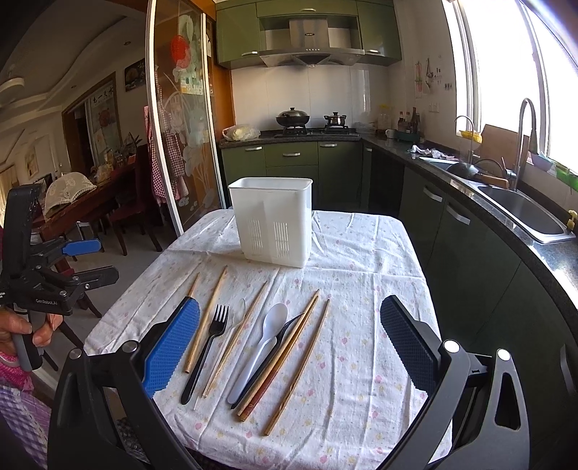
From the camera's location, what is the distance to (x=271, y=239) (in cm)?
40.8

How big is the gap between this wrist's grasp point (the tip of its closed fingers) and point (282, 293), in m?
0.248

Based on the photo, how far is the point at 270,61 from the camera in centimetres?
164.8

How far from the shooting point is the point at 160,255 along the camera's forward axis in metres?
0.493

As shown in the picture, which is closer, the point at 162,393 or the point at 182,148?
the point at 162,393

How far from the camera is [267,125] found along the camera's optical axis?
222.3 centimetres

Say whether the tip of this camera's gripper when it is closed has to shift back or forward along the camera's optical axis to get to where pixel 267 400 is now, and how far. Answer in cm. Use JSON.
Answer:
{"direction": "forward", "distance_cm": 8.4}

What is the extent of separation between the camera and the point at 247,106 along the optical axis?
6.942 feet

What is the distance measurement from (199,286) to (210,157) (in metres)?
1.638

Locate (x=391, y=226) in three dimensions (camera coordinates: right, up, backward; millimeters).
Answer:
(274, 33, -541)

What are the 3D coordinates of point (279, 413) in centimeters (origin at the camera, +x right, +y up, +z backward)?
(-0.9, -19.7, -19.4)

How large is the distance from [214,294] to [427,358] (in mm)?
361

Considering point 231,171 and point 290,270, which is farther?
point 231,171

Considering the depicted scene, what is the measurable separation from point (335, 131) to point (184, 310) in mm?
2131

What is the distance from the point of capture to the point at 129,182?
1.839 m

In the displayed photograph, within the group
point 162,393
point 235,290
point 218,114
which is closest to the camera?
point 162,393

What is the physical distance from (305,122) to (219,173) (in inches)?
37.07

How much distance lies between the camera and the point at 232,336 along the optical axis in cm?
30.0

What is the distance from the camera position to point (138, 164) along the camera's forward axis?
56.52 inches

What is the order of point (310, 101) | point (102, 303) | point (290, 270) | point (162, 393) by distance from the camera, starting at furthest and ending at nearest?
point (310, 101) → point (102, 303) → point (290, 270) → point (162, 393)

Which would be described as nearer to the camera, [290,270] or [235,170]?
[290,270]

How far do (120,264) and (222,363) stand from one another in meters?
2.098

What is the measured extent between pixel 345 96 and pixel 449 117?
4.006ft

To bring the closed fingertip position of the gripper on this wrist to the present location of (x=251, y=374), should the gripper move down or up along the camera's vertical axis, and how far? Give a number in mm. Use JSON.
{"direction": "down", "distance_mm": 136}

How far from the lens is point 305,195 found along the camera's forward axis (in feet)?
1.150

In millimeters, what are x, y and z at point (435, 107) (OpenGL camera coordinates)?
(1173, 1043, -1242)

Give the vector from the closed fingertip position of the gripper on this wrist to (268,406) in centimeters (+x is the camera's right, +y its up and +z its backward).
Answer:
(-2.3, -15.9, -7.6)
